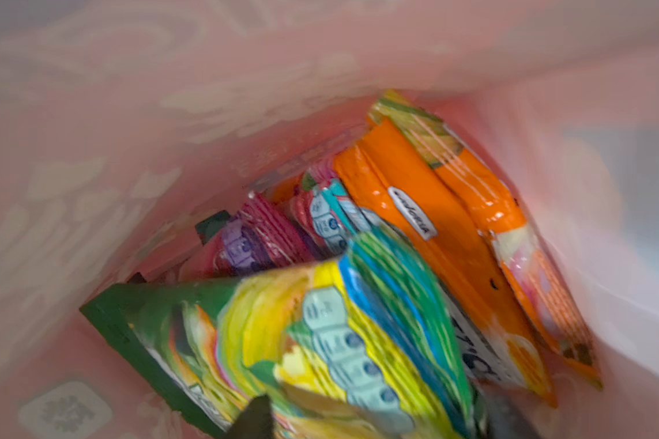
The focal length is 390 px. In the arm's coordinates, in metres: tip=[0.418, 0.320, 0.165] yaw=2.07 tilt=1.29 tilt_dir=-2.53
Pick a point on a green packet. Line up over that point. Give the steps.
Green packet: at (330, 336)
Where the gripper would land: (381, 426)
Offset right in the image ≈ -0.010 m
Offset up in the image ≈ 0.018 m
Image right, in the arm's axes = (cos(yaw), sin(yaw)) = (cos(2.07), sin(2.07)) = (-0.479, 0.878)
Image up, in the arm's axes = (-sin(yaw), cos(yaw)) = (-0.878, -0.479)
Move = offset right × image right + offset up × image up = -0.010 × (-0.479, 0.878) + 0.018 × (-0.878, -0.479) = (-0.011, -0.017) m
Goal = tip + move = (0.418, 0.320) + (-0.011, -0.017) = (0.407, 0.303) m
Distance to move = √((-0.011)² + (-0.017)²) = 0.02025 m
Lined up to begin with (within 0.02 m)? 0.02025 ≥ 0.02, so no
